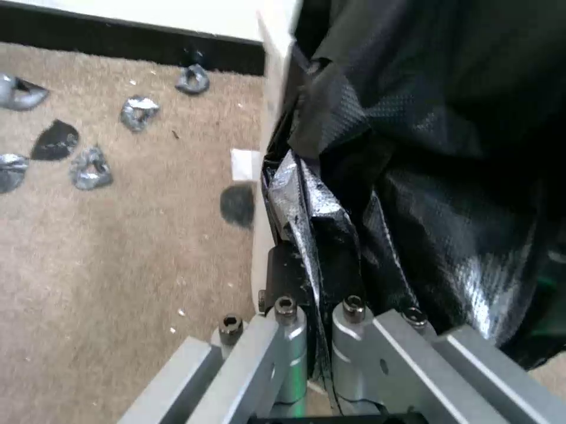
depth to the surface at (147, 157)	42.9cm.
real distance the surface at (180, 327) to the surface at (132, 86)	32.7cm.
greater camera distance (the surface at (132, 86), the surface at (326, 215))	The surface at (132, 86).
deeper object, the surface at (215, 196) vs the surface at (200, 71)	The surface at (200, 71).
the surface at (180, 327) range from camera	33.9cm.
